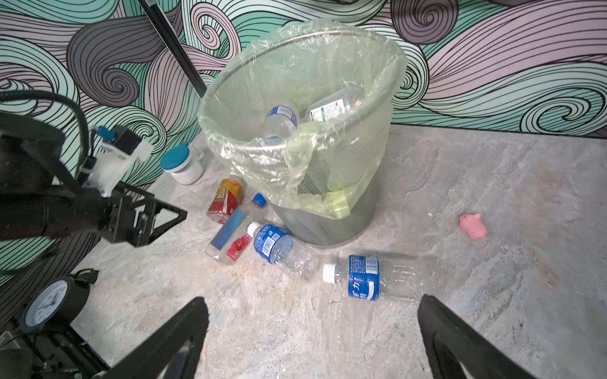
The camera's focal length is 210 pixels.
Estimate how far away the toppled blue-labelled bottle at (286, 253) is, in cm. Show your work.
Real size ≈ 16.3 cm
Opposite edges: (249, 224), (314, 274)
Size in the image = √((314 - 249)² + (274 - 224)²) = 82 px
Distance = focal length × real size / size in the image = 210 × 16.3 / 82 = 41.7 cm
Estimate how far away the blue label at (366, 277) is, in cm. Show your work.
Real size ≈ 4.5 cm
Opposite edges: (348, 277), (379, 278)
Size in the image = √((379 - 348)² + (278 - 277)²) = 31 px
Distance = focal length × real size / size in the image = 210 × 4.5 / 31 = 30.5 cm
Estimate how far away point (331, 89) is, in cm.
39.6
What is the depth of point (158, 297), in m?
0.454
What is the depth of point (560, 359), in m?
0.273
